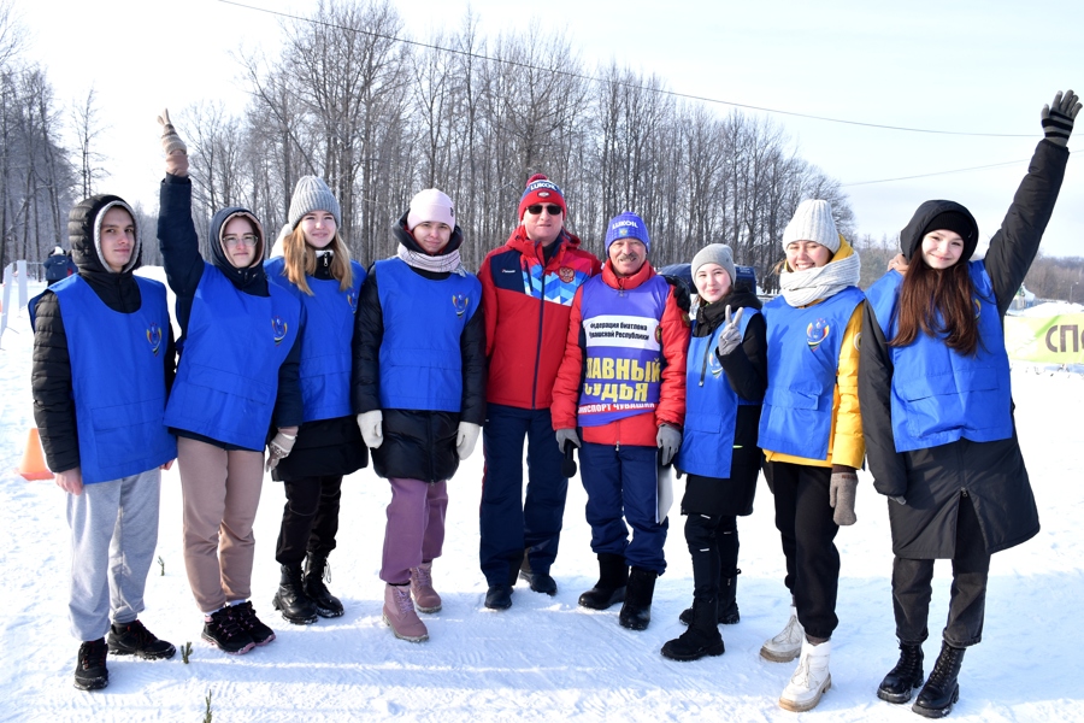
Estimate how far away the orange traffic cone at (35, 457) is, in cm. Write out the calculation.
Edge pixels: (30, 428), (47, 480)
Physical span ~ 26.1 cm
Apparent span = sqrt((47 - 30)**2 + (480 - 428)**2) = 55 px
Focal length ~ 710 px
Depth = focal length * physical span / apparent span = 710 * 26.1 / 55 = 336.9 cm
